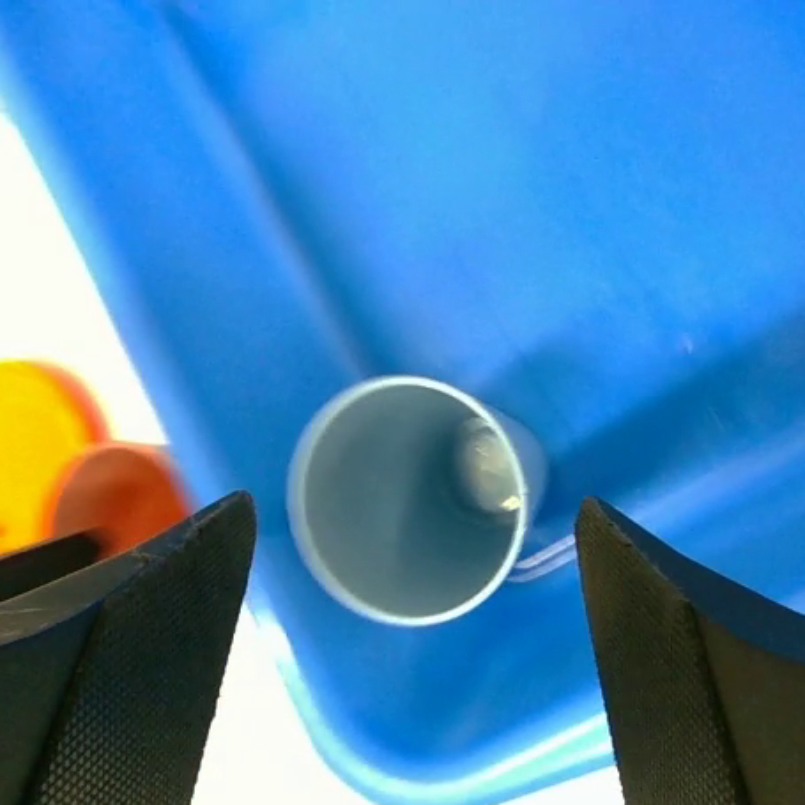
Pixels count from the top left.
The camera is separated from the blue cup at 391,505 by 304 mm.
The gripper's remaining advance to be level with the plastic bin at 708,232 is 203 mm.
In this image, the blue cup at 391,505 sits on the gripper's left.
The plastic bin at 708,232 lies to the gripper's right.
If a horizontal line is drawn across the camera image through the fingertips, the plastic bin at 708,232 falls above it.
